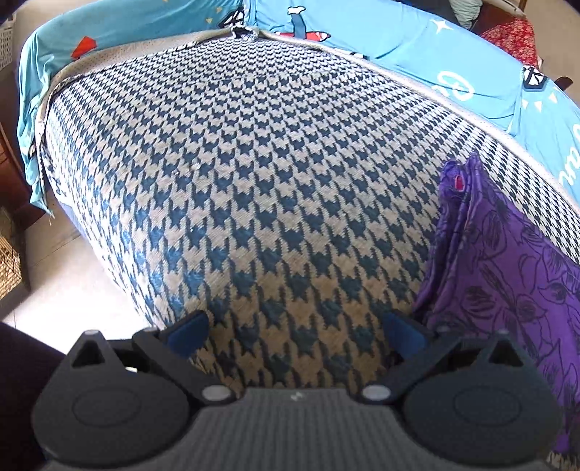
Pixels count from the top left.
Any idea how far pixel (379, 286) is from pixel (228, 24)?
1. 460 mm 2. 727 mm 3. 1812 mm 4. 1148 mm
2
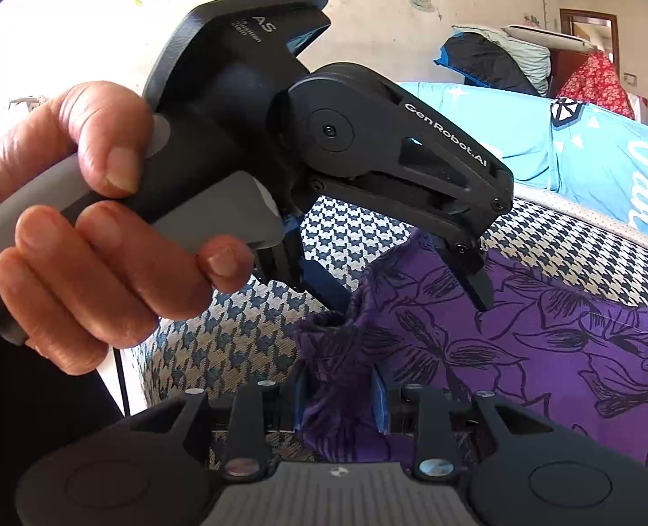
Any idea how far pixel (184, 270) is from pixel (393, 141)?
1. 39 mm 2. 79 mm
2
